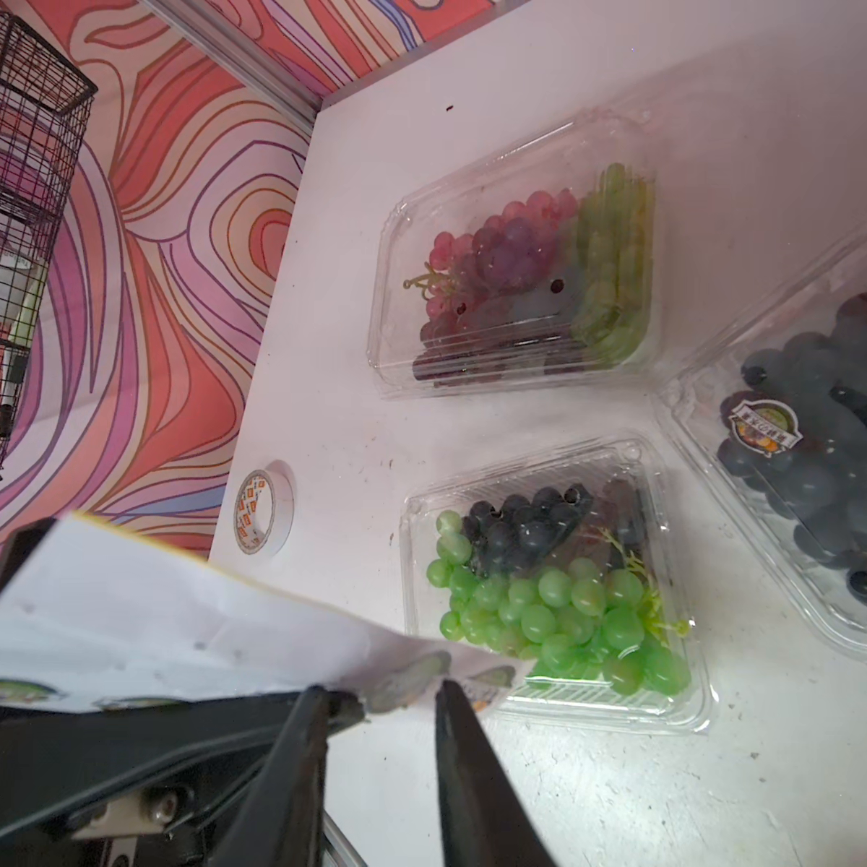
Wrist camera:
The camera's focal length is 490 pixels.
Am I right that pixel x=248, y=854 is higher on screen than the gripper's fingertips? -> No.
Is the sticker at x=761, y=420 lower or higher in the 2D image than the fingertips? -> Higher.
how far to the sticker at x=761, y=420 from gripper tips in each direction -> Right by 0.158m, then up by 0.001m, then forward by 0.124m.
